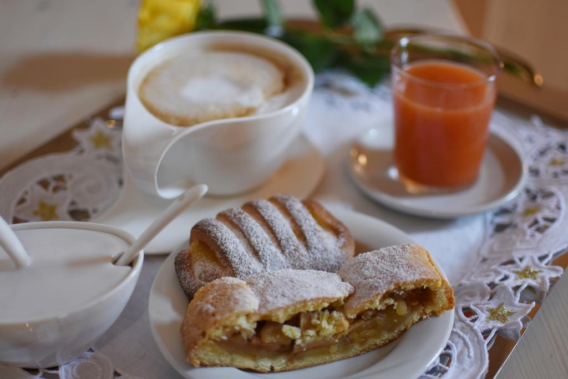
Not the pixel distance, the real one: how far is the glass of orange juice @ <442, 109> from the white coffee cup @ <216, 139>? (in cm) 13.3
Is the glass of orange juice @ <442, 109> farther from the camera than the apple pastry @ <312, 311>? yes
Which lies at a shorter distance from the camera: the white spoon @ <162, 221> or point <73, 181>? white spoon @ <162, 221>
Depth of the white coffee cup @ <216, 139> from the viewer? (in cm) 47.2
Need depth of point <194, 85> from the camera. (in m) 0.512
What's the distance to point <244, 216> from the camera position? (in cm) 44.3
